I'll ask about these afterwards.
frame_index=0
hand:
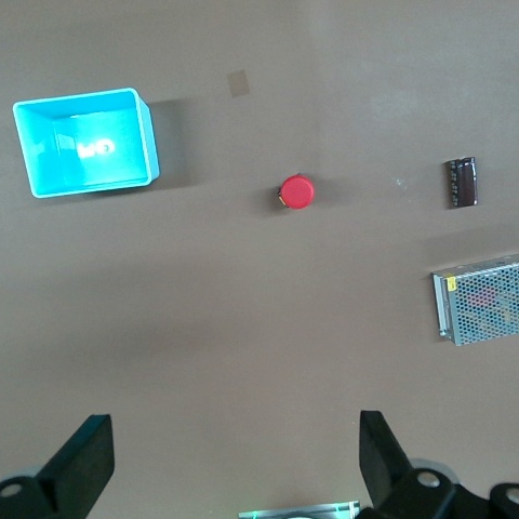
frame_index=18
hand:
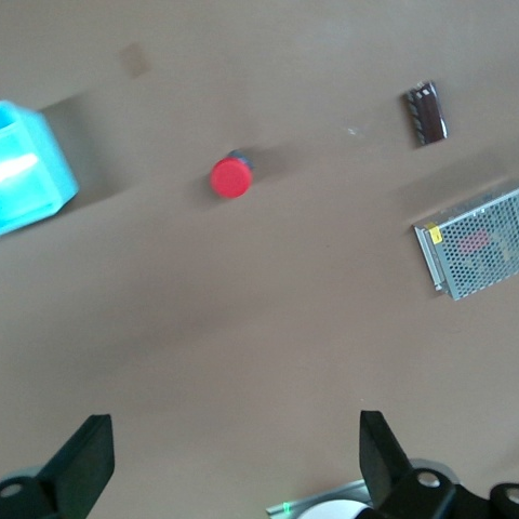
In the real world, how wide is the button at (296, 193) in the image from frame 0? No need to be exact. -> I'd estimate 4 centimetres.
